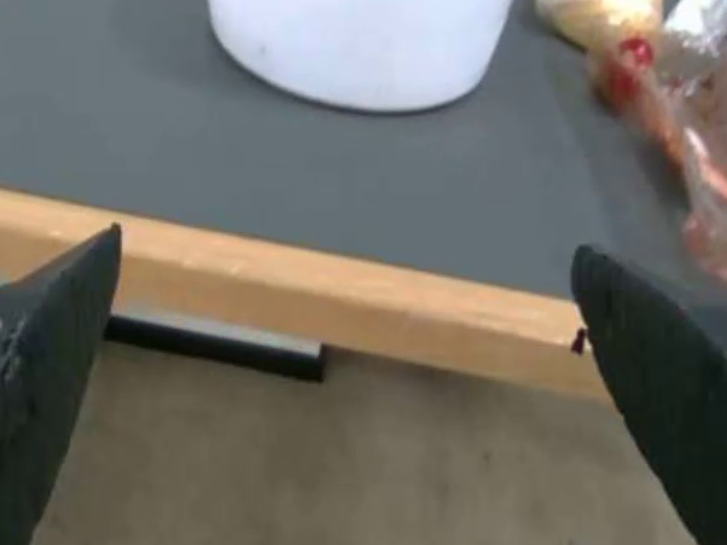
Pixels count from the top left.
Operator: Point (x=588, y=465) to point (x=511, y=485), how far? Report lengths in millimeters. Just the number.
Robot: 179
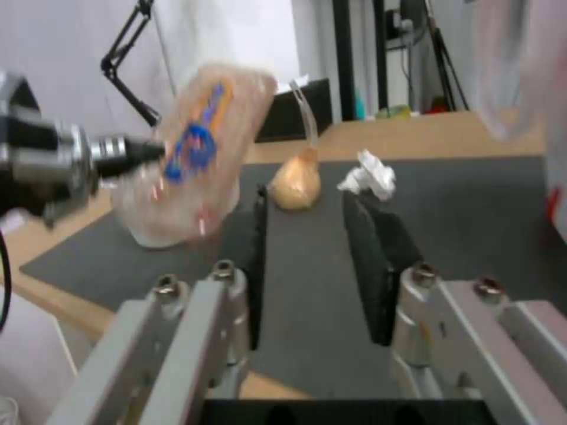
Operator: The crumpled tissue at (x=370, y=173) to the yellowish knotted bag at (x=297, y=183), how far? Report lengths in millimeters. Just the number.
Robot: 108
